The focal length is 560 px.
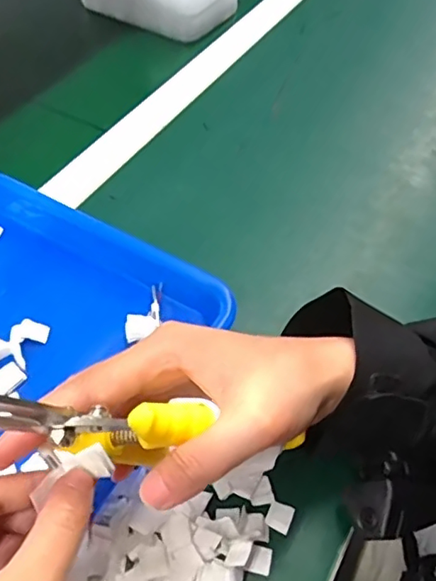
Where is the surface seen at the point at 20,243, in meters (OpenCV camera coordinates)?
(-0.152, -0.036, 0.437)

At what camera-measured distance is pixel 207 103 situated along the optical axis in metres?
0.55

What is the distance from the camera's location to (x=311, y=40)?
2.027 feet

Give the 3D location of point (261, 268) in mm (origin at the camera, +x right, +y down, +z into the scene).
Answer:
(34, -18, 444)

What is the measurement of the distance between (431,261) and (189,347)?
281 mm

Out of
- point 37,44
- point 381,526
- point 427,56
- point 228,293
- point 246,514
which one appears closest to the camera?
point 381,526

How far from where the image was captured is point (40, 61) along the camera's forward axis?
127.2 cm

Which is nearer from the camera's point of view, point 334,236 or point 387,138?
point 334,236

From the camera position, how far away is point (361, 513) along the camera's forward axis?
291 mm

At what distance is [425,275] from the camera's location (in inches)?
17.39

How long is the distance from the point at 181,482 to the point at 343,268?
261 mm

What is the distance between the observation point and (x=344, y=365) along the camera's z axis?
0.26 meters

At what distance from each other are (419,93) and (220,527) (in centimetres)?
47.3

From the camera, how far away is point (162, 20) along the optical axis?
630 mm

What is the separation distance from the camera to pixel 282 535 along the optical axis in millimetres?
315

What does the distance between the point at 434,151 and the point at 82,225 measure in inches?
13.10

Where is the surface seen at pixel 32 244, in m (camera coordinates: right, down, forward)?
(-0.143, -0.035, 0.436)

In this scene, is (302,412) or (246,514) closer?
(302,412)

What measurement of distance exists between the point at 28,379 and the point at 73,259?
102mm

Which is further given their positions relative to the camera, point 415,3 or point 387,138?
point 415,3

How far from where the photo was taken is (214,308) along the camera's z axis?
0.38 m

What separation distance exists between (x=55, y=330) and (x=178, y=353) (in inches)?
6.83

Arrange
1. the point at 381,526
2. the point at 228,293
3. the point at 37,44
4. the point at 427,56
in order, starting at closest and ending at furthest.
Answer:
the point at 381,526 → the point at 228,293 → the point at 427,56 → the point at 37,44
